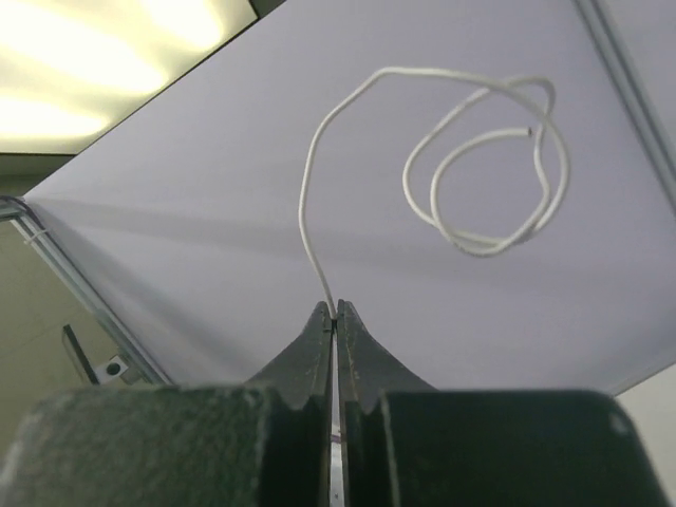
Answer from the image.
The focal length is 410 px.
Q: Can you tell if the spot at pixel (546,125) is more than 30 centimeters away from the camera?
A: yes
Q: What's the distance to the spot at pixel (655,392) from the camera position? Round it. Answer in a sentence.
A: The spot at pixel (655,392) appears at a camera distance of 74 centimeters.
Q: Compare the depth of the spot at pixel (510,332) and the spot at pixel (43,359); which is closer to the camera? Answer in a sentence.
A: Looking at the spot at pixel (510,332) and the spot at pixel (43,359), what sits nearer the lens is the spot at pixel (510,332).
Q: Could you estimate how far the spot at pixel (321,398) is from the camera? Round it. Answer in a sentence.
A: The distance between the lens and the spot at pixel (321,398) is 7 centimeters.
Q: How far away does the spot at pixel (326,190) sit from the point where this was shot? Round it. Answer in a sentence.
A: From the viewpoint of this photo, the spot at pixel (326,190) is 75 centimeters away.
